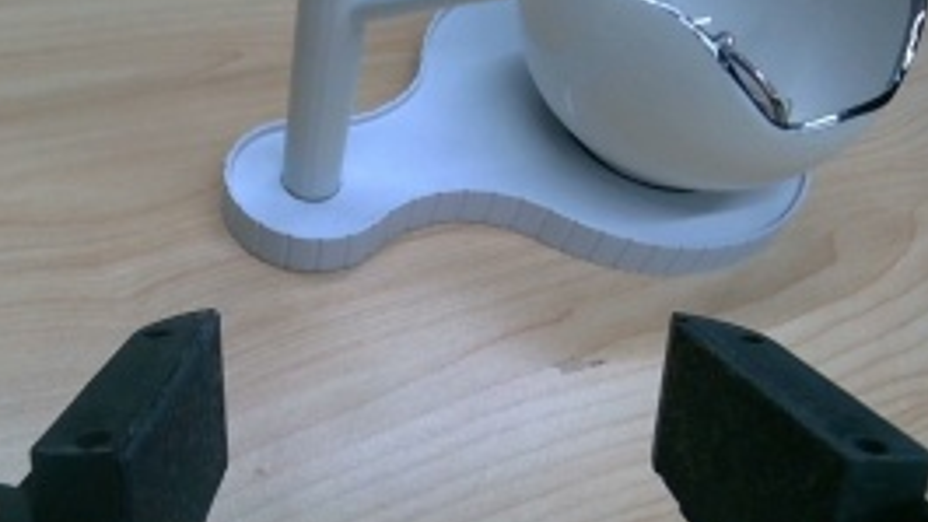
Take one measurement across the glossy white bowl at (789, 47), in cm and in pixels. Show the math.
Actual span ~ 13.1 cm
Edge pixels: (527, 45), (915, 45)
Span in the image = 915 - 527 = 388 px
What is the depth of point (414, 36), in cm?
33.9
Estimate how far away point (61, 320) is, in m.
0.23
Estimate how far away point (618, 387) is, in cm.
25.0
